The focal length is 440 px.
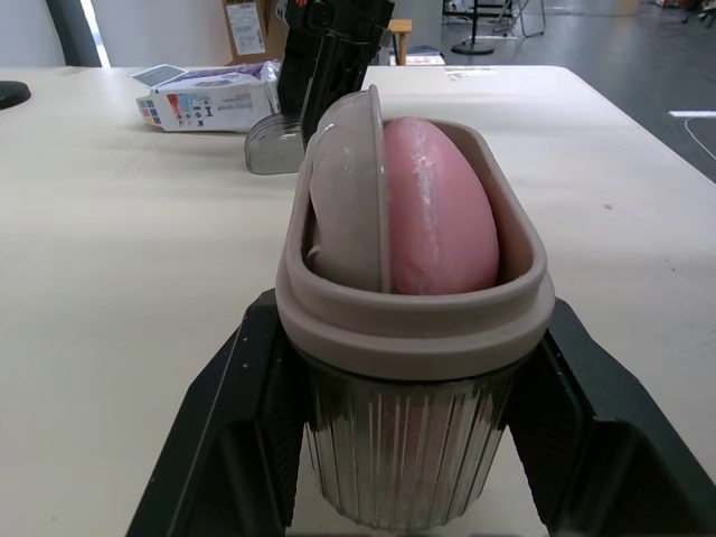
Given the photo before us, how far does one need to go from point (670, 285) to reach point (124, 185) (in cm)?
32.1

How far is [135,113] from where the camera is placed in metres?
0.412

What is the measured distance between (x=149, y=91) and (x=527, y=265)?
0.380 m

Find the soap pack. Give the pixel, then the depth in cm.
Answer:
[207,100], 34.5 cm

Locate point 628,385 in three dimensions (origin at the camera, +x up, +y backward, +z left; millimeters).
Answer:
(-17, -61, -38)

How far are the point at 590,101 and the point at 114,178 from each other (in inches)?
16.34

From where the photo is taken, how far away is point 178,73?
38.7cm

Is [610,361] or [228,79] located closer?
[610,361]

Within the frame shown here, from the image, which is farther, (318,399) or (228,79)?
(228,79)

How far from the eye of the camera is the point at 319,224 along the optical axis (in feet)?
0.225

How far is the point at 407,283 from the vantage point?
0.063 metres

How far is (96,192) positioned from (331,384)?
28.3 centimetres

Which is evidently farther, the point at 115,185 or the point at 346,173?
the point at 115,185

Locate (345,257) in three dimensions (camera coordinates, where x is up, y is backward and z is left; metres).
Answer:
(0.002, -0.064, 0.002)

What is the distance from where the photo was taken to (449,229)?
6.4 centimetres

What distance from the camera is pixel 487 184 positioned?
0.259ft

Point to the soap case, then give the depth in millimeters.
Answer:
(414,337), 58 millimeters

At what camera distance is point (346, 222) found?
6.5cm

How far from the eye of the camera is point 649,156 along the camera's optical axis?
0.309 metres

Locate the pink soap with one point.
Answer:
[439,214]
